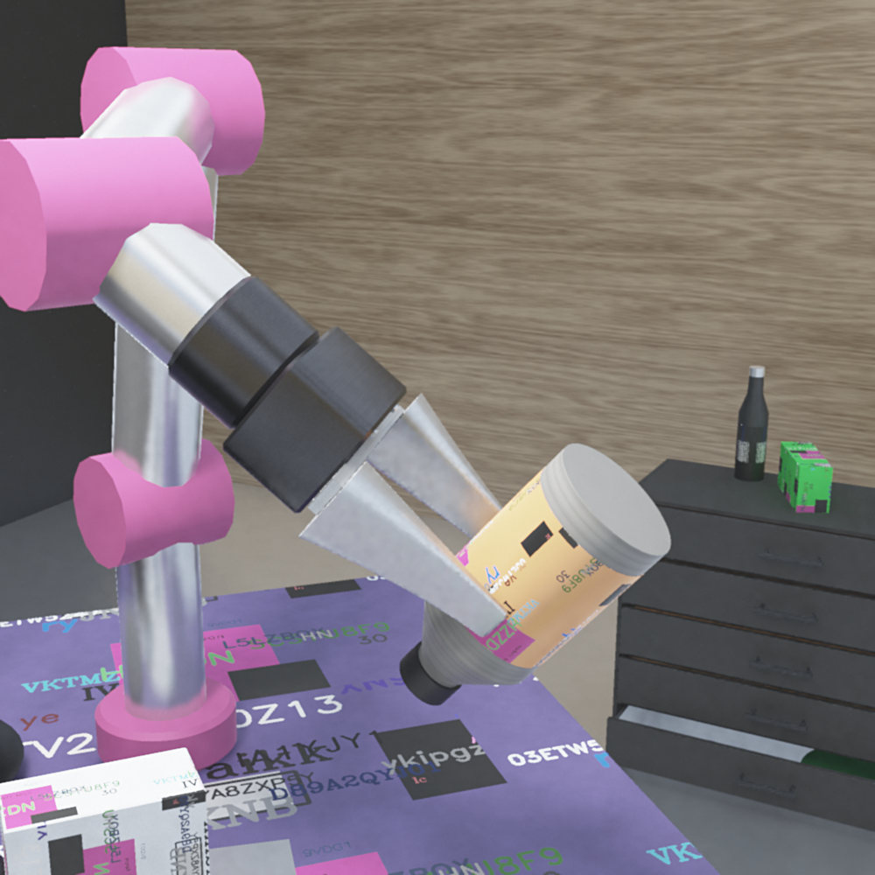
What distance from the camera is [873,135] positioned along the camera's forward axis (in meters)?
3.118

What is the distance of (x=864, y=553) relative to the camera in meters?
2.248

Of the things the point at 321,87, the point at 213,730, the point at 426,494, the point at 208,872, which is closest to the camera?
the point at 208,872

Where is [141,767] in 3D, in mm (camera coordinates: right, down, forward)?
(-127, 142, 539)

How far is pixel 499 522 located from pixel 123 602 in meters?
0.379

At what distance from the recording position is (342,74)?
376.6 cm

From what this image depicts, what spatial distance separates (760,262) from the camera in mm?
3322

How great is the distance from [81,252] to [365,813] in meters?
0.444

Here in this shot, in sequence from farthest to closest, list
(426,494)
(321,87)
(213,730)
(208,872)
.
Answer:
(321,87) > (213,730) > (426,494) > (208,872)

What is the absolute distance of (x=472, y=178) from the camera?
365.0 centimetres

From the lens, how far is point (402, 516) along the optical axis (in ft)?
1.768

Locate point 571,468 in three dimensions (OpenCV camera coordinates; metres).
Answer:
(0.059, 0.014, 0.551)

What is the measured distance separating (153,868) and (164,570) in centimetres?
33.5

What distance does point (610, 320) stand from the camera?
3556mm

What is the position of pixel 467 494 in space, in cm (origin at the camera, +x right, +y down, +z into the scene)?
(1.5, 2.8, 61.6)

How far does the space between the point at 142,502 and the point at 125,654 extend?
0.124m

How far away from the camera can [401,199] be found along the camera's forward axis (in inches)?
148.61

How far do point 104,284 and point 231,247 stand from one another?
3.632 m

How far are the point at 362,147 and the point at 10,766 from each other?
10.320ft

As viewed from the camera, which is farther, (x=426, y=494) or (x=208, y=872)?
(x=426, y=494)

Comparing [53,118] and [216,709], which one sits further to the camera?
[53,118]

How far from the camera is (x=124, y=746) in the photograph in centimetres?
85.3
